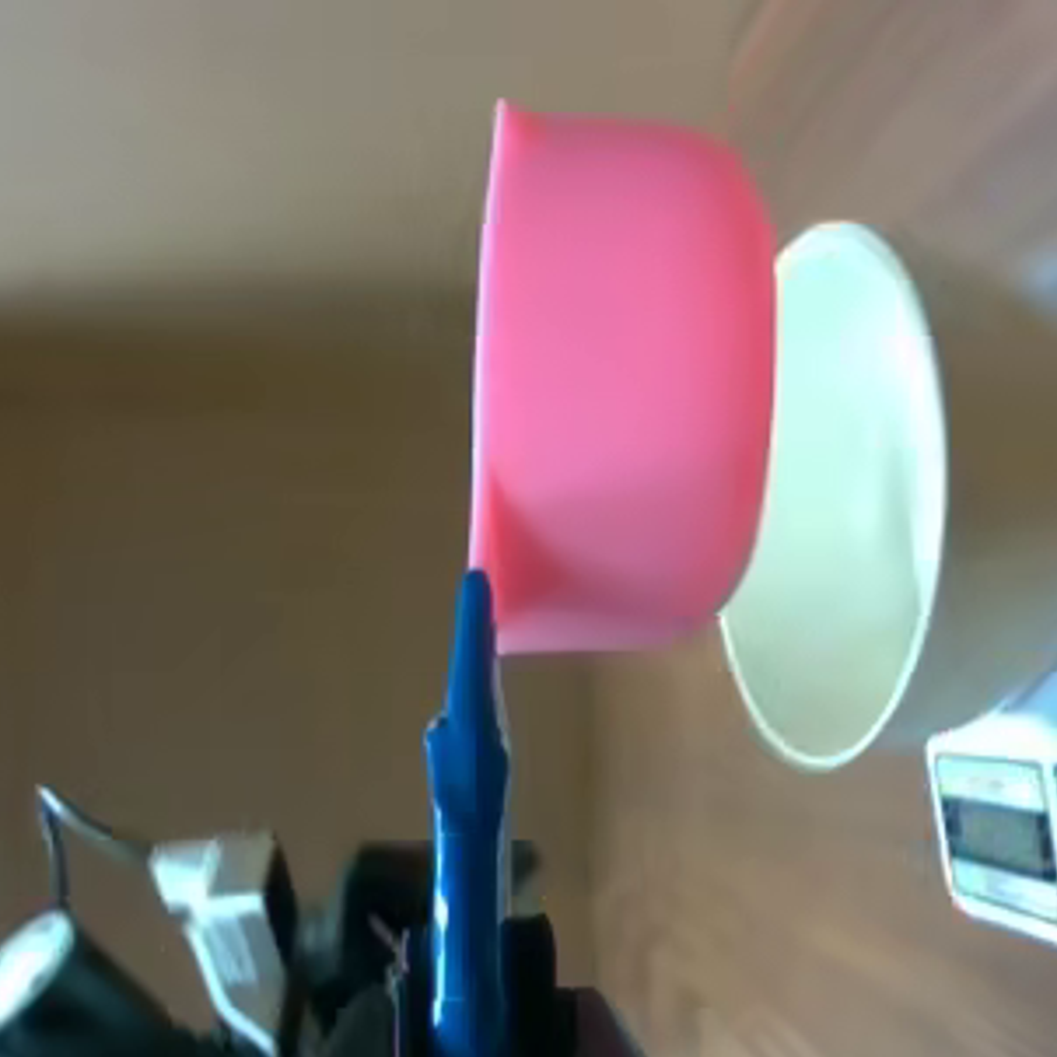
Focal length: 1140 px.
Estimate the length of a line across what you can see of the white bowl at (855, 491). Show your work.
Real size ~ 13.1 cm
Edges: (890, 743), (966, 269)
Size in pixels = sqrt((966 - 890)**2 + (743 - 269)**2) = 480 px
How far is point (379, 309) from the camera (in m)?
1.118
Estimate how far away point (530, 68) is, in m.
0.711
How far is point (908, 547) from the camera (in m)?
0.417
